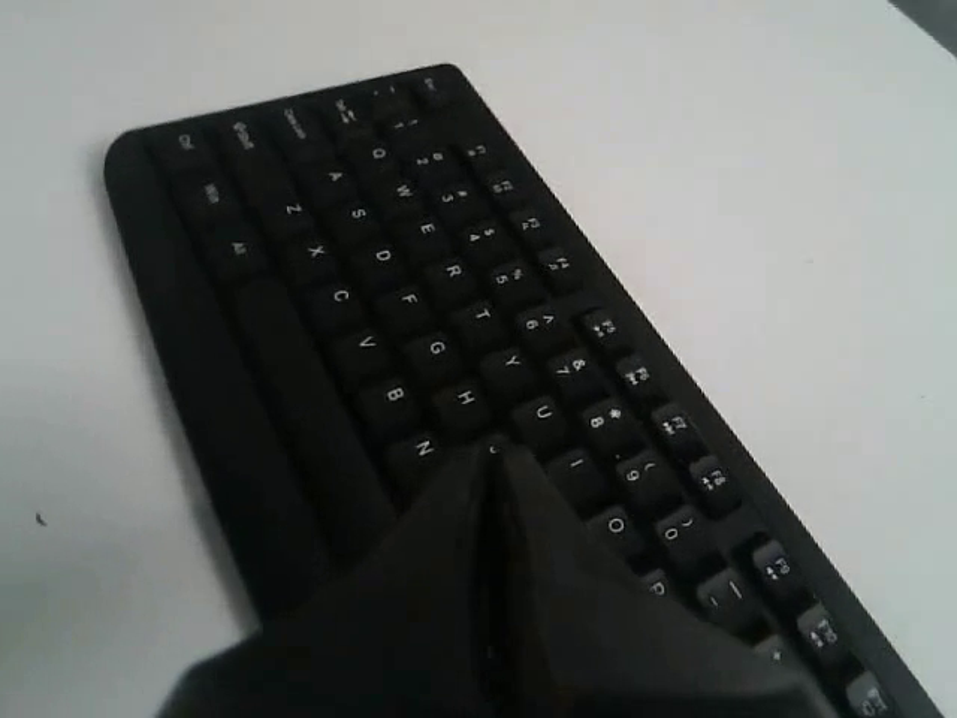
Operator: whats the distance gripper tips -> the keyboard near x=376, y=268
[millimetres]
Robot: 135 millimetres
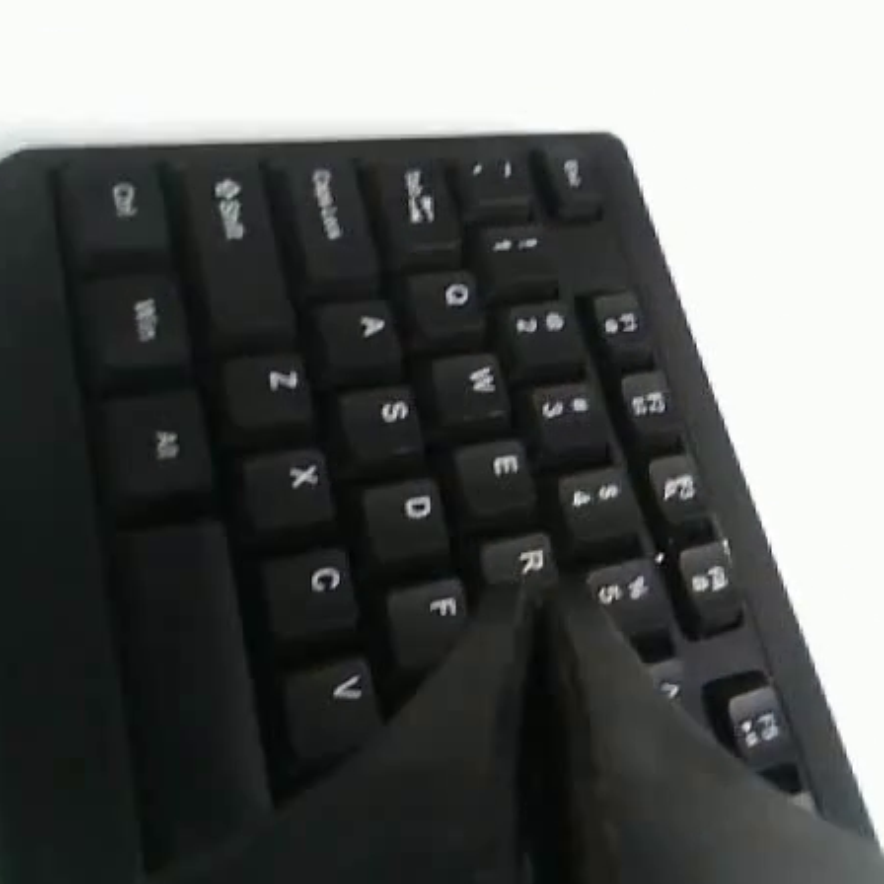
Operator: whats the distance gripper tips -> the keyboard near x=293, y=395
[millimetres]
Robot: 85 millimetres
